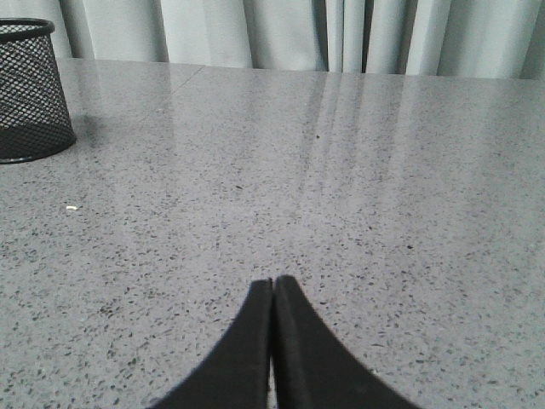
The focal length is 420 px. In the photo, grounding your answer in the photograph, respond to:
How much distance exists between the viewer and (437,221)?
0.274 metres

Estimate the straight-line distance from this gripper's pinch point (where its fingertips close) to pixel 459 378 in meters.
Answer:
0.103

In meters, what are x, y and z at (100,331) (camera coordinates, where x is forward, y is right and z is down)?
(0.191, -0.079, 0.061)

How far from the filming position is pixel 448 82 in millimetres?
563

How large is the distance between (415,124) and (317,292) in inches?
10.73

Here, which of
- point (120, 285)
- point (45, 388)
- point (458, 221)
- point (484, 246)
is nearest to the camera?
point (45, 388)

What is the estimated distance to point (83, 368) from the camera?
0.174 m

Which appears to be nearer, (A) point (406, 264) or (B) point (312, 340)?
(B) point (312, 340)

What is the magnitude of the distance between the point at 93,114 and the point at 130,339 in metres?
0.316

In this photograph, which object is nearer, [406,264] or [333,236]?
[406,264]

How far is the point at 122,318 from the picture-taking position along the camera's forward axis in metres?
0.198

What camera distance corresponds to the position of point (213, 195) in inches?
11.71

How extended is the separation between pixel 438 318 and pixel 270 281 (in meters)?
0.126

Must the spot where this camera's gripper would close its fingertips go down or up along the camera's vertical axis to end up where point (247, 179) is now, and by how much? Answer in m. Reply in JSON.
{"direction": "up", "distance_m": 0.044}

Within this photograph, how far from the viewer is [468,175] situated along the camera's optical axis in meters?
0.330

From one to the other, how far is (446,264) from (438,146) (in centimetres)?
17.4

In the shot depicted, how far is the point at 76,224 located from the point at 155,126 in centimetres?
17.1

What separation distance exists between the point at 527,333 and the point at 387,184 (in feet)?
0.476

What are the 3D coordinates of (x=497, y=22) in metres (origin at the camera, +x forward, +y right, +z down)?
(0.562, 0.297, -0.231)

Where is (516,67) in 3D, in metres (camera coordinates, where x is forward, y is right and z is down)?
(0.585, 0.334, -0.178)

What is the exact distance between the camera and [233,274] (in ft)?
0.737

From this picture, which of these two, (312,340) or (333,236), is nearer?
(312,340)

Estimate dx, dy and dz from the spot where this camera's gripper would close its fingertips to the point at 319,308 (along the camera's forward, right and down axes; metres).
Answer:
(0.088, 0.021, 0.023)

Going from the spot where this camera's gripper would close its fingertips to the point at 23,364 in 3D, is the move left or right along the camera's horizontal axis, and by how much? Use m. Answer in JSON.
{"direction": "left", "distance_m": 0.106}

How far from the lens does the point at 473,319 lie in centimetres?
20.0

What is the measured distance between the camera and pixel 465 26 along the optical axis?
0.584 m

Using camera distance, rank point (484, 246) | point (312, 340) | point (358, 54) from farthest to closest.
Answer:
point (358, 54), point (484, 246), point (312, 340)
